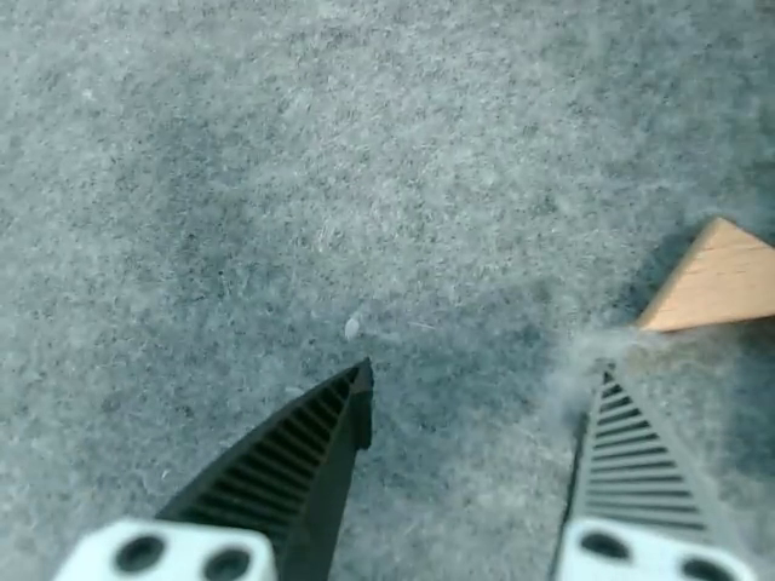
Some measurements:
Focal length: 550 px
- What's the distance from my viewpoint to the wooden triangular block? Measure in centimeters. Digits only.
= 12.4
